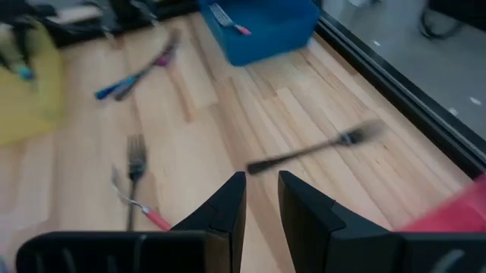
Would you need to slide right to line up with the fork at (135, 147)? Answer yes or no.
no
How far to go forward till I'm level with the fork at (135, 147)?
24.9 centimeters
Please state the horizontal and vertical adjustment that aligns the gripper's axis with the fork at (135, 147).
left 17.2 centimeters, then down 8.8 centimeters
